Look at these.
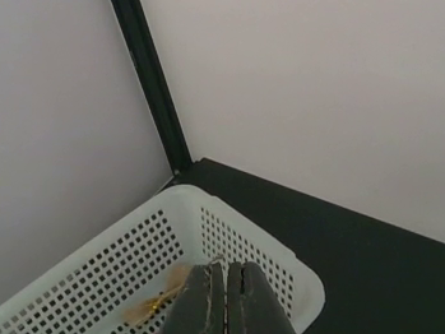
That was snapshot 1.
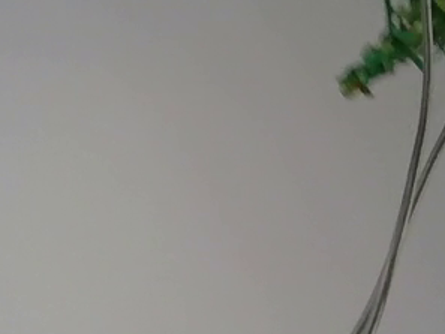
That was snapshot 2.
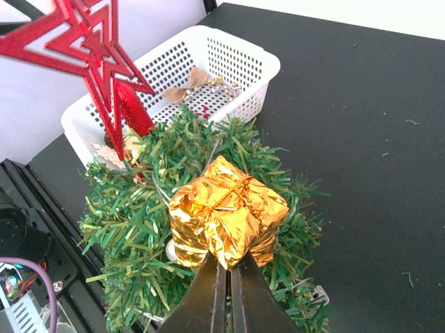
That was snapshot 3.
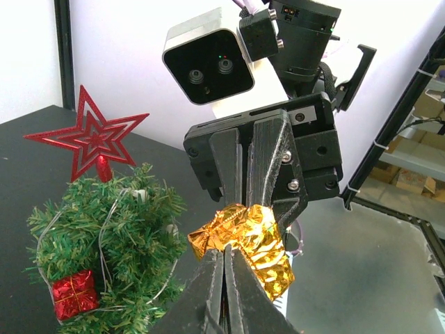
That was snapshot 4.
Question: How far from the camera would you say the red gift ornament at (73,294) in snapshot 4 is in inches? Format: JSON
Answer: {"value_in": 9.6}

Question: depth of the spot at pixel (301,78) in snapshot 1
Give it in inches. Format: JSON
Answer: {"value_in": 23.9}

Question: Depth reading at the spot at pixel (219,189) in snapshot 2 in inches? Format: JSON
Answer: {"value_in": 27.3}

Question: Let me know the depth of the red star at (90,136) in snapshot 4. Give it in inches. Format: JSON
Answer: {"value_in": 8.9}

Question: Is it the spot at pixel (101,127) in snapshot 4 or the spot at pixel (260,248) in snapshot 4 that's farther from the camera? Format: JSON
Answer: {"value": "spot at pixel (101,127) in snapshot 4"}

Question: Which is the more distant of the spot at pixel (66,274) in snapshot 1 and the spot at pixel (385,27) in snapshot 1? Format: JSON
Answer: {"value": "spot at pixel (66,274) in snapshot 1"}

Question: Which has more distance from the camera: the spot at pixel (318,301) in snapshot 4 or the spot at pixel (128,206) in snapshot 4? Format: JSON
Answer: {"value": "spot at pixel (318,301) in snapshot 4"}

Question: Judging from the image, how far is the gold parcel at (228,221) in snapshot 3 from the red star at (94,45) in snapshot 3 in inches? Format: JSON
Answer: {"value_in": 3.6}

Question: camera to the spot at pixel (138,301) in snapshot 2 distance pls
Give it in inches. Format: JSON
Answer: {"value_in": 27.5}

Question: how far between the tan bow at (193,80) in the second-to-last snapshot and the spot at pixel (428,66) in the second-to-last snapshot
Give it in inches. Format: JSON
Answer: {"value_in": 18.2}

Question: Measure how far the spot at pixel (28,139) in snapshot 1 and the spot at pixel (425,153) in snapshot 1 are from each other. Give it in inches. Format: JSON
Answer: {"value_in": 19.6}

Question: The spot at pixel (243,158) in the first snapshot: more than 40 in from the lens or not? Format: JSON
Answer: {"value": false}

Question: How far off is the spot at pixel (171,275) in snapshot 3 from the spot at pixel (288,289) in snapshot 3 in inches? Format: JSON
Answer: {"value_in": 2.5}

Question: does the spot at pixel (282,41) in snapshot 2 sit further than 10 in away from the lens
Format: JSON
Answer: {"value": true}

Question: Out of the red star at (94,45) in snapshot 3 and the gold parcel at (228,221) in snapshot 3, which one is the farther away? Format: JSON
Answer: {"value": "red star"}

